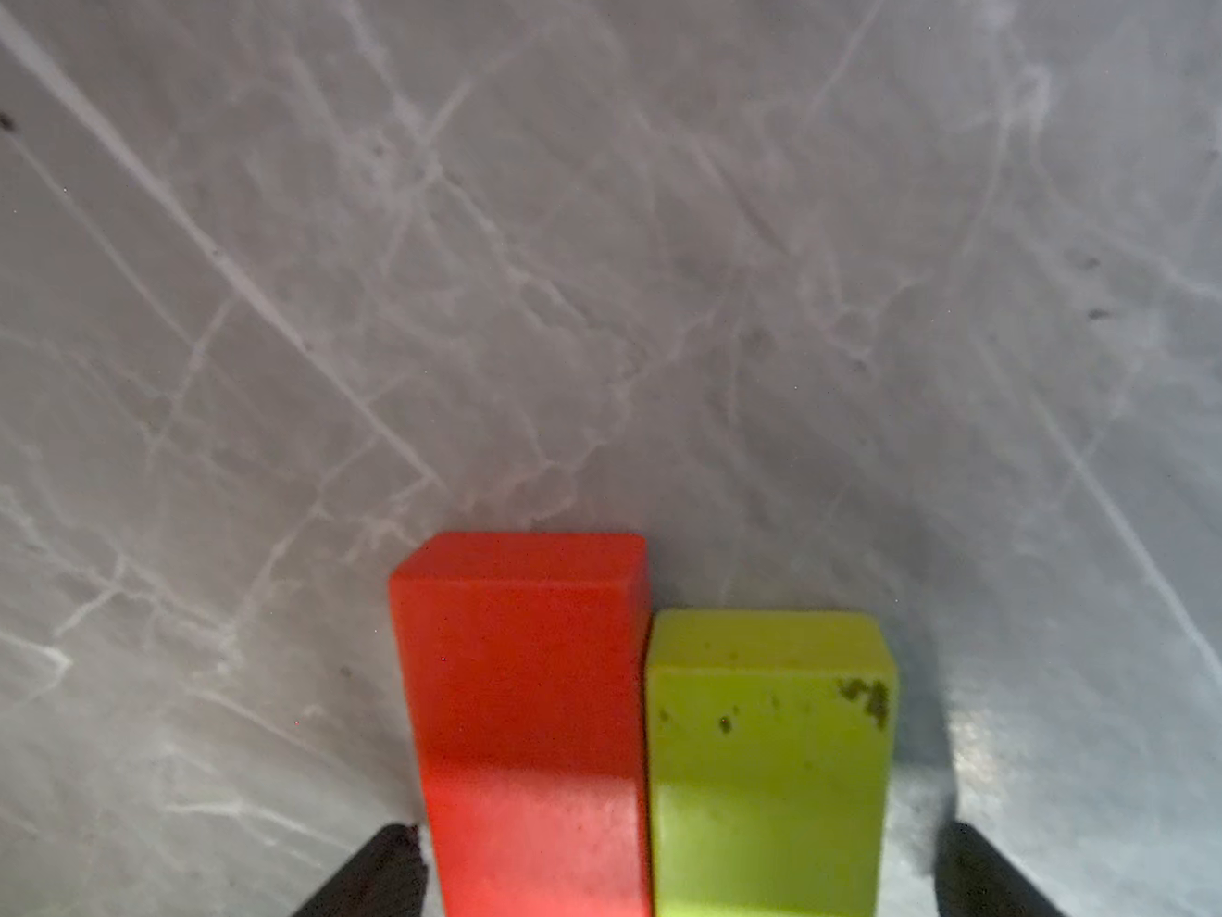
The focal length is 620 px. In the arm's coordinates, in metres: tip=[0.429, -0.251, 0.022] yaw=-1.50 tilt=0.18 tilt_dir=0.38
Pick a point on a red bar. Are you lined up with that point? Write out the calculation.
Red bar: at (518, 614)
Going straight down, the gripper lands at: (672, 866)
Offset right in the picture ≈ -0.017 m
Offset up in the picture ≈ 0.043 m
Picture right, in the arm's axes = (cos(yaw), sin(yaw)) = (cos(-1.50), sin(-1.50)) = (0.071, -0.997)
Picture up, in the arm's axes = (-sin(yaw), cos(yaw)) = (0.997, 0.071)
Move = offset right × picture right + offset up × picture up = -0.017 × (0.071, -0.997) + 0.043 × (0.997, 0.071) = (0.042, 0.020) m
Target = tip + move = (0.429, -0.251) + (0.042, 0.020) = (0.471, -0.231) m
Distance to move = √(0.042² + 0.020²) = 0.047 m
Lined up (within 0.02 m)? 0.047 ≥ 0.02, so no
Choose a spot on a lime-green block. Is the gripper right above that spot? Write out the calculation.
Lime-green block: at (771, 691)
Going straight down, the gripper lands at: (672, 866)
Offset right in the picture ≈ 0.013 m
Offset up in the picture ≈ 0.035 m
Picture right, in the arm's axes = (cos(yaw), sin(yaw)) = (cos(-1.50), sin(-1.50)) = (0.071, -0.997)
Picture up, in the arm's axes = (-sin(yaw), cos(yaw)) = (0.997, 0.071)
Move = offset right × picture right + offset up × picture up = 0.013 × (0.071, -0.997) + 0.035 × (0.997, 0.071) = (0.036, -0.010) m
Target = tip + move = (0.429, -0.251) + (0.036, -0.010) = (0.465, -0.261) m
Distance to move = √(0.036² + (-0.010)²) = 0.037 m
Lined up (within 0.02 m)? 0.037 ≥ 0.02, so no
